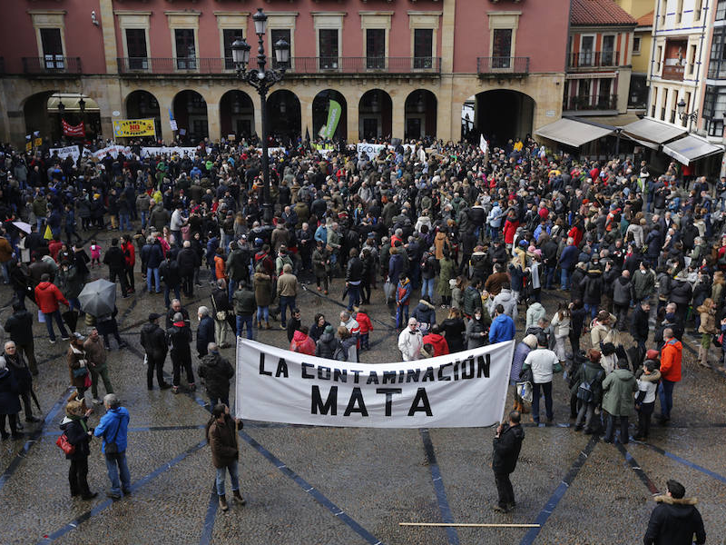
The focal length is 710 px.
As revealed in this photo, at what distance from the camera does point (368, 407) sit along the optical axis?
30.4 ft

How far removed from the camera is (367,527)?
27.5 feet

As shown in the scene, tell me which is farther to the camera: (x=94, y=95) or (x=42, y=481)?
(x=94, y=95)

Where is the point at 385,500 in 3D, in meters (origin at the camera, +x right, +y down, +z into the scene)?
(0.28, 2.84, 8.88)

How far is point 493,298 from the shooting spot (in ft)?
42.9

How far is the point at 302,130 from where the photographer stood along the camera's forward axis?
141 feet

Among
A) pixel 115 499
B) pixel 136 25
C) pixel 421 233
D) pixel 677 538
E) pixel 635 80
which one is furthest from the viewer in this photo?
pixel 635 80

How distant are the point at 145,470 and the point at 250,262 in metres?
7.27

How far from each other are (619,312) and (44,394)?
10882mm

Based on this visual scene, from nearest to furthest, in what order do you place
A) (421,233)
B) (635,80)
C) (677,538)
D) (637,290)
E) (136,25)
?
(677,538) < (637,290) < (421,233) < (136,25) < (635,80)

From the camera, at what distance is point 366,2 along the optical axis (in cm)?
3925

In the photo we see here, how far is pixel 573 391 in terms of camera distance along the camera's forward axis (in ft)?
34.5

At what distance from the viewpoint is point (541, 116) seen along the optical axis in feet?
134

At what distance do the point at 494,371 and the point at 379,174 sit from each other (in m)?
16.0

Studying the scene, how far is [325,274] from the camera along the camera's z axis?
16.5 meters

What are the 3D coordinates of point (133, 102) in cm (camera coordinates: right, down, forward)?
(-1397, -1037, 4328)

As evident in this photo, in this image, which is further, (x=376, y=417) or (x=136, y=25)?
(x=136, y=25)

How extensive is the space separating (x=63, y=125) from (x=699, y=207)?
2716 centimetres

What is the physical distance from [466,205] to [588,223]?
3.36 metres

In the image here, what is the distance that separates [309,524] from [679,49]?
125 ft

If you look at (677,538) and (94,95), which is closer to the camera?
(677,538)

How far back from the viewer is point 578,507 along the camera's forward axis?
873 centimetres

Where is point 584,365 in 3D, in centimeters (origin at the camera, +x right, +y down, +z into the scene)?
(321, 135, 1029)
